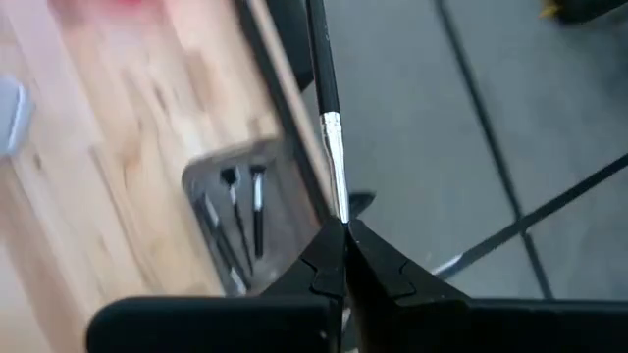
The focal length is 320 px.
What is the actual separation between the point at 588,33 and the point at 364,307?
3.04 meters

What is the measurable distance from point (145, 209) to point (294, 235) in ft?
0.67

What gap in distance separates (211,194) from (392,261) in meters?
0.40

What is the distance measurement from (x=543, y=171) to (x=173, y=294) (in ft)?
7.23

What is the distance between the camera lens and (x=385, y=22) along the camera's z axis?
1629mm

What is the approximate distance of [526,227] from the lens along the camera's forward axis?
1826 mm

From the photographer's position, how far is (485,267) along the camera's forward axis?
66.44 inches

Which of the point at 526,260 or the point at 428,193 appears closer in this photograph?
the point at 428,193

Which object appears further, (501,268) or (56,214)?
(501,268)

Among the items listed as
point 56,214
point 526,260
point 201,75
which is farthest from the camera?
point 526,260

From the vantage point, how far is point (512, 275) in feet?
5.75

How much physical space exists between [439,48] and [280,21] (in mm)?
1501

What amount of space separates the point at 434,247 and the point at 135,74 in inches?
60.22

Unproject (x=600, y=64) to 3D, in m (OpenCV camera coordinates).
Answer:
(2.012, -0.798, 2.225)

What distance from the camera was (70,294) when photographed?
1.227 ft

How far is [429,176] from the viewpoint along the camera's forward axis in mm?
1629

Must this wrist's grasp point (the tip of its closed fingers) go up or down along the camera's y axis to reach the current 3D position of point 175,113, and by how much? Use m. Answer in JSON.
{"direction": "up", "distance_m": 0.106}

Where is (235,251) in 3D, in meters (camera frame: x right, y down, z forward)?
(-0.109, 0.103, 0.443)

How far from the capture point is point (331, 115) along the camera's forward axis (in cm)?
11.6

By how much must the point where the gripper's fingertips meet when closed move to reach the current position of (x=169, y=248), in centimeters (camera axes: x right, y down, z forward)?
(-20.0, 7.4, 30.7)

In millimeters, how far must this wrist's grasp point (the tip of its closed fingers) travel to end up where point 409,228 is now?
1538

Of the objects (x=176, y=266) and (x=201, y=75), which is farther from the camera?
(x=201, y=75)

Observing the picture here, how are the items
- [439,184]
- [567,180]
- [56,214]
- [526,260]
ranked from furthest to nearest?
[567,180] → [526,260] → [439,184] → [56,214]

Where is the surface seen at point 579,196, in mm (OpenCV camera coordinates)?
(1697, 121, 2019)

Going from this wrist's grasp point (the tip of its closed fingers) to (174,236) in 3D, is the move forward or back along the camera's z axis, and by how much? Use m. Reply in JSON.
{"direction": "forward", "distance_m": 0.310}

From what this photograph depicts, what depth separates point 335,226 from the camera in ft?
0.32

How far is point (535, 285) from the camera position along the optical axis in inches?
70.96
